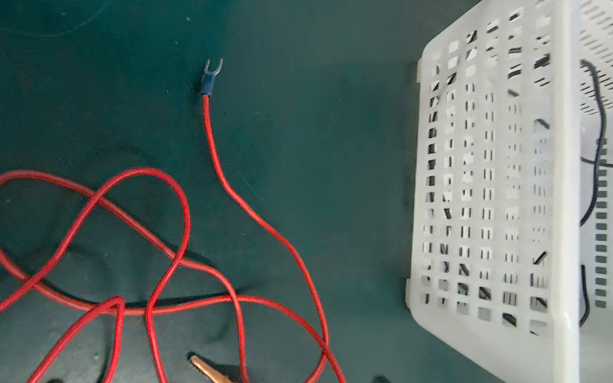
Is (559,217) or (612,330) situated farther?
(612,330)

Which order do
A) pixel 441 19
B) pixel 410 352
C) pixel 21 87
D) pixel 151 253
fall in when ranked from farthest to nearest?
pixel 441 19 → pixel 410 352 → pixel 151 253 → pixel 21 87

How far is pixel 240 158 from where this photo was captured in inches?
8.28

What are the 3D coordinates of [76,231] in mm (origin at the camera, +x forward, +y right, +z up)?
(150, -101, -17)

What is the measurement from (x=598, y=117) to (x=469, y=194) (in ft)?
0.859

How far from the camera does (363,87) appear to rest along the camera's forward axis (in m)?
0.281

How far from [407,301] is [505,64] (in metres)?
0.152

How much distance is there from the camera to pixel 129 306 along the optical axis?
0.165 meters

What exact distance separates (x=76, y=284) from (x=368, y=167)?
0.648 ft

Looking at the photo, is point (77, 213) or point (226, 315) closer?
point (77, 213)

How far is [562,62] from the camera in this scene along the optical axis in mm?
205

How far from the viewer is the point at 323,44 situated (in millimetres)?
257

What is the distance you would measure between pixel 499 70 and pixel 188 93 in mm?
177

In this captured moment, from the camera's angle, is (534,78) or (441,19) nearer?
(534,78)

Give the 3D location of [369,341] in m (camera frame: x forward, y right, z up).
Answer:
(0.271, 0.038, -0.092)

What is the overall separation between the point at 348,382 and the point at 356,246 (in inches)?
3.16

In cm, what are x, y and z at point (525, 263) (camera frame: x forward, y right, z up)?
(21.9, 10.2, -3.3)

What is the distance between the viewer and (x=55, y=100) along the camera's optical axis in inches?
5.78

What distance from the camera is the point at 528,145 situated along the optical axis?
225 mm

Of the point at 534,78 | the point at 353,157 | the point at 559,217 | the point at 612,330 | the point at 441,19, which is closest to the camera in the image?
the point at 559,217

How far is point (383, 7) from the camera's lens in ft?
0.981

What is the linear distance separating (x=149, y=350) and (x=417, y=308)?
184 mm

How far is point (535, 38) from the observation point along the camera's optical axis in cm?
22.7
